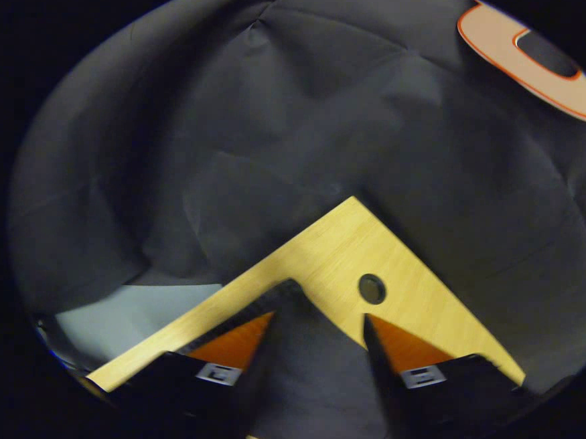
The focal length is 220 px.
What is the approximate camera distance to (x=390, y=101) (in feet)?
0.910

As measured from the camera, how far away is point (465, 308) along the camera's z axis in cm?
33.4

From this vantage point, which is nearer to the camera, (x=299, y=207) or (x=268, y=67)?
(x=268, y=67)

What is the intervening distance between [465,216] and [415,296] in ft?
0.615

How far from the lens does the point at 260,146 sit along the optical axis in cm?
45.1

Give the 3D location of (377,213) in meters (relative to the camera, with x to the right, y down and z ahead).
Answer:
(0.169, -0.014, 0.406)

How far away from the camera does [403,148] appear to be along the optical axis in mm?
305

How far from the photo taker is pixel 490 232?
0.245 m

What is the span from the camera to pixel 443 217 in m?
0.305

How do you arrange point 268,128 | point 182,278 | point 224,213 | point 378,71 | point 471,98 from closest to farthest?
point 471,98
point 378,71
point 268,128
point 224,213
point 182,278

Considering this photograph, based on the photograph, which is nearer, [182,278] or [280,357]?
[280,357]

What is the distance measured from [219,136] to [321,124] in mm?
230

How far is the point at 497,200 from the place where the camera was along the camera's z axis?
0.218 meters

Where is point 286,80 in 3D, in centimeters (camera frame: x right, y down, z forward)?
(-2.5, -30.1, 33.1)

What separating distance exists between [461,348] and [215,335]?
0.472 metres

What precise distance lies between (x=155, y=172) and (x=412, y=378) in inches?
24.09

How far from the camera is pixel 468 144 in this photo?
0.728ft

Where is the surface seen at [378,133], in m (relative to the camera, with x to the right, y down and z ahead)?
(0.143, -0.172, 0.322)

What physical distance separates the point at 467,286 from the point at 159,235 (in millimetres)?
907

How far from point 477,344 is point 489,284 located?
196 mm

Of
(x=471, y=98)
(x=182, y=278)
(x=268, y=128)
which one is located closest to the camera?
(x=471, y=98)

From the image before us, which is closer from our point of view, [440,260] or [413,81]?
[413,81]

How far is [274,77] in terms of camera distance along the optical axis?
1.078ft
